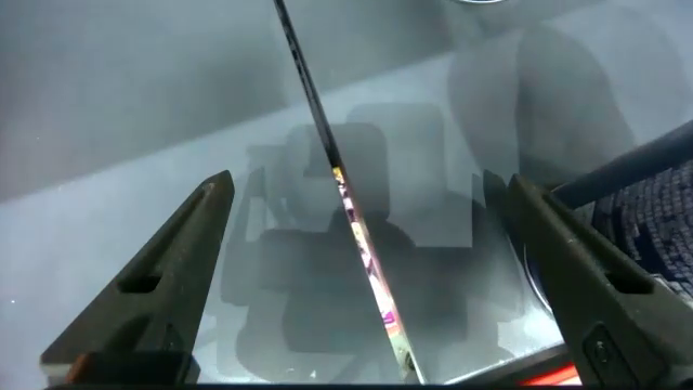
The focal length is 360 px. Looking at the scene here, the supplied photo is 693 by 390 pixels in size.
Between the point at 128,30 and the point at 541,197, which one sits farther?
the point at 128,30

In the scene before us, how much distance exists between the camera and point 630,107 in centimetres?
16.2

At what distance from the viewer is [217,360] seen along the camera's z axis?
14.3 cm

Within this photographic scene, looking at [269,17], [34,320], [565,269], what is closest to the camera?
[565,269]

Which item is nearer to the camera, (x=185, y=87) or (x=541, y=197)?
(x=541, y=197)

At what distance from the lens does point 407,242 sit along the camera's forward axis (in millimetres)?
152

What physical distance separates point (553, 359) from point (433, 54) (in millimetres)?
145

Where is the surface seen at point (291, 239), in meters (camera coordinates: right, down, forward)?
(-0.025, 0.016, 0.156)

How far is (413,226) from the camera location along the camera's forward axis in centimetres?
15.4

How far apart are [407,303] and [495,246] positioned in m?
0.044

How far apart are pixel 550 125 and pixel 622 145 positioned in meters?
0.031

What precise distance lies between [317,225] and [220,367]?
69 mm

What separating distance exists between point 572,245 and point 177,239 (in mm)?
104

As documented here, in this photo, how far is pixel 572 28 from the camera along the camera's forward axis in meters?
0.175

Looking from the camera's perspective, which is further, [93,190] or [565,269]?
[93,190]

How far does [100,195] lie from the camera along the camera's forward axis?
16.6 cm

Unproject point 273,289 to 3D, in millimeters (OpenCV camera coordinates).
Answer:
(-31, 36, 150)

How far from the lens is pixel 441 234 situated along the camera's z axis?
0.499 feet

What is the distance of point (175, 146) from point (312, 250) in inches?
3.34

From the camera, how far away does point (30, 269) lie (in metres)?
0.158

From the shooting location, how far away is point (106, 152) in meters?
0.172

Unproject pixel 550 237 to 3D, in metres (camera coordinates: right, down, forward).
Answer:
(0.058, 0.010, 0.102)

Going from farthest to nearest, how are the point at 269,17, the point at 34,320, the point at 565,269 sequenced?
the point at 269,17 → the point at 34,320 → the point at 565,269
